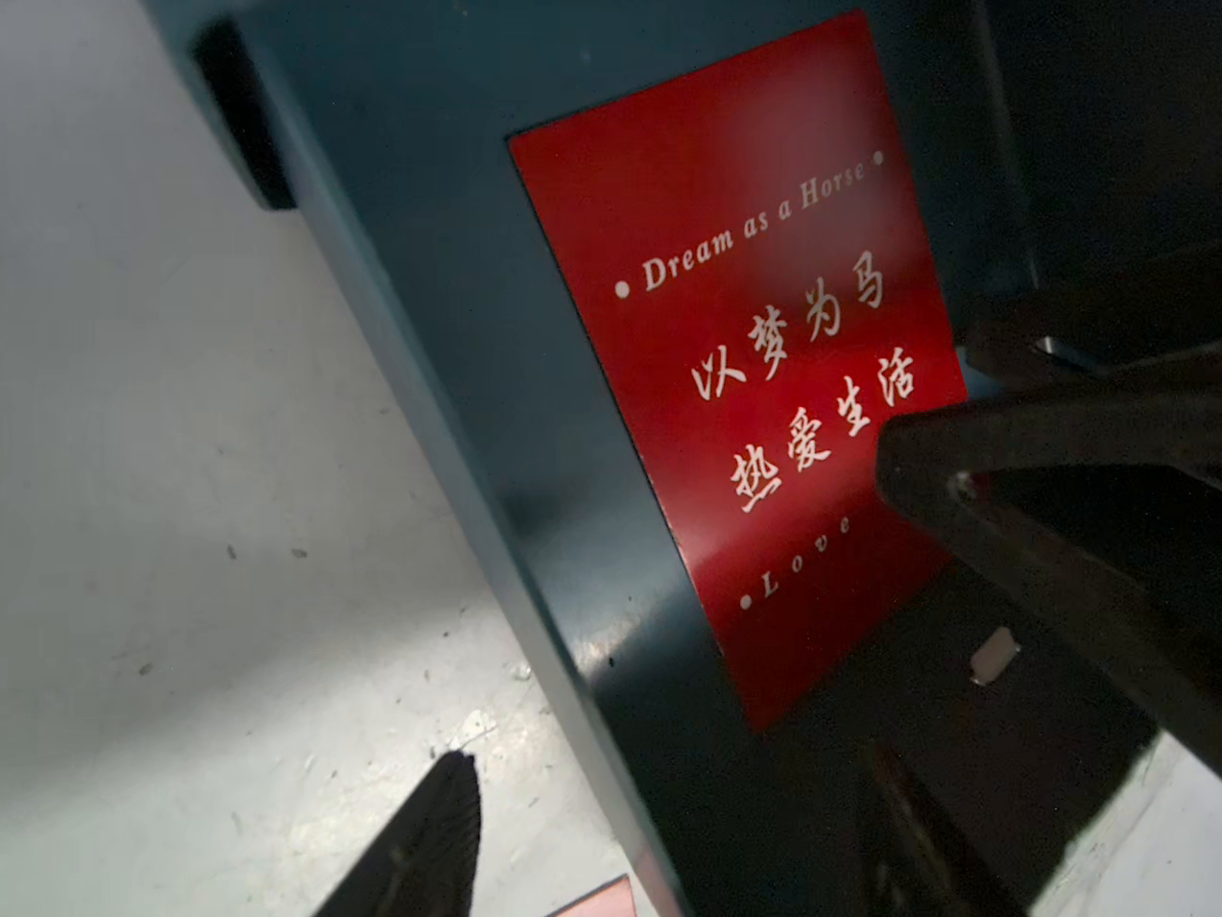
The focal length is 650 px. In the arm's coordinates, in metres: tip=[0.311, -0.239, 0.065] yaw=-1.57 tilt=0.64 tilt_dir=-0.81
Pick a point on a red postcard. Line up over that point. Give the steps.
Red postcard: at (721, 194)
Where the gripper would land: (549, 656)
Gap right in the picture ≈ 0.039 m
Gap up in the picture ≈ 0.093 m
Picture right, in the arm's axes = (cos(yaw), sin(yaw)) = (cos(-1.57), sin(-1.57)) = (0.001, -1.000)
Picture up, in the arm's axes = (-sin(yaw), cos(yaw)) = (1.000, 0.001)
Move = gap right × picture right + gap up × picture up = 0.039 × (0.001, -1.000) + 0.093 × (1.000, 0.001) = (0.093, -0.039) m
Target = tip + move = (0.311, -0.239) + (0.093, -0.039) = (0.404, -0.278) m
Length of the move = √(0.093² + (-0.039)²) = 0.101 m
Lined up before the move (within 0.02 m)? 0.101 ≥ 0.02, so no
